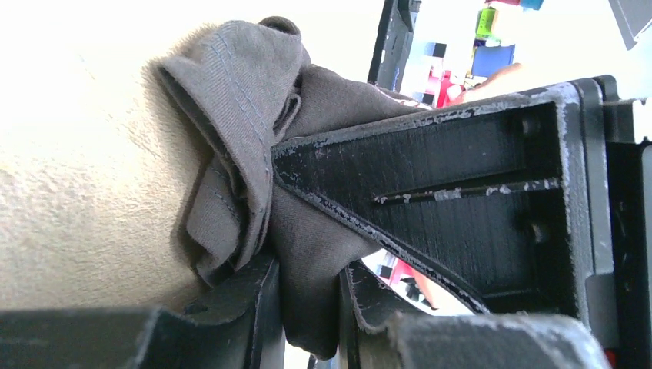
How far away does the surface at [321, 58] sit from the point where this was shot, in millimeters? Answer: Roughly 155 millimeters from the viewpoint.
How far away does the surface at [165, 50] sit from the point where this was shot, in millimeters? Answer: Roughly 70 millimeters from the viewpoint.
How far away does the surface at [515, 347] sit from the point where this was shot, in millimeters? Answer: Roughly 31 millimeters from the viewpoint.
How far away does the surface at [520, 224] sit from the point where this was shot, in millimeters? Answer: Roughly 95 millimeters from the viewpoint.
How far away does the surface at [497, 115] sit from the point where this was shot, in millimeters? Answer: Roughly 88 millimeters from the viewpoint.
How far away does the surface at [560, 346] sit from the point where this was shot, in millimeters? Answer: Roughly 31 millimeters from the viewpoint.
